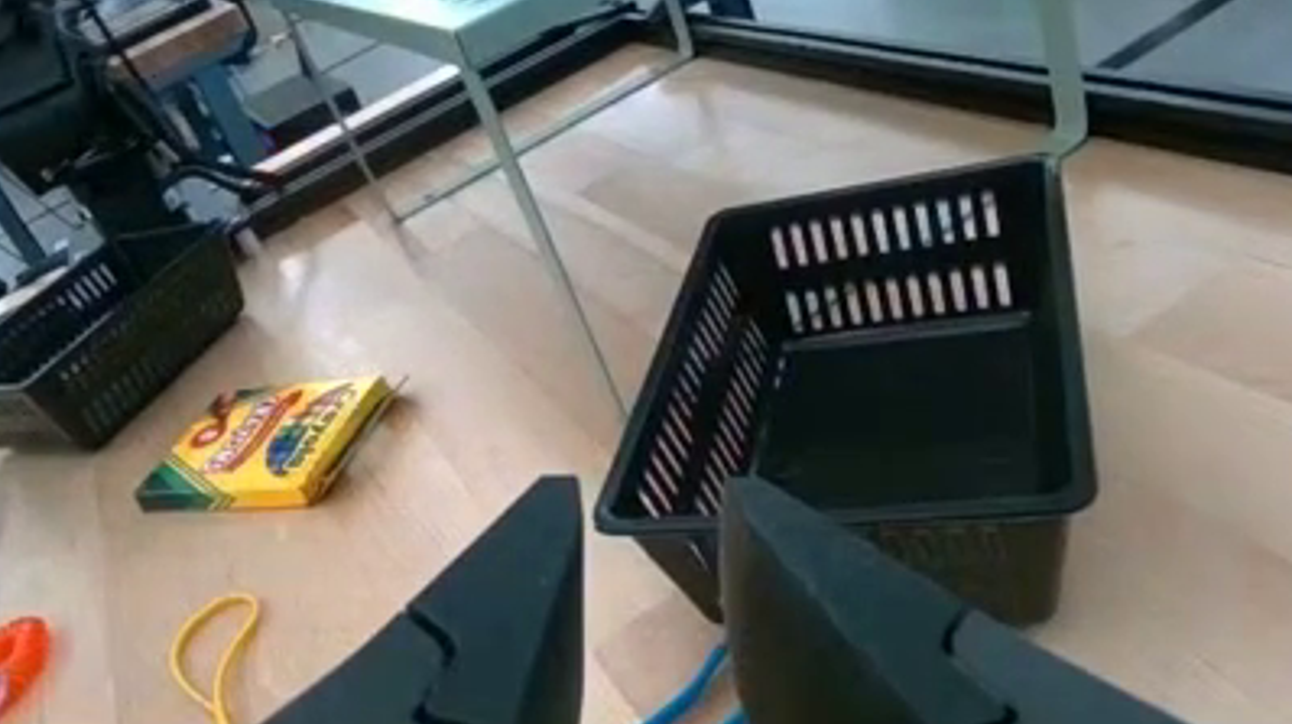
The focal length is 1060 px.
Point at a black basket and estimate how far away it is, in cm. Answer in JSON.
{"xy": [868, 355], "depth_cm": 35.8}
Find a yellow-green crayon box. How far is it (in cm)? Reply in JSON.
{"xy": [261, 452], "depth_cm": 44.2}
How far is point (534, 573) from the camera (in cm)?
8.0
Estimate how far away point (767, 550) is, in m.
0.090
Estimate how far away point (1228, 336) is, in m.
0.307
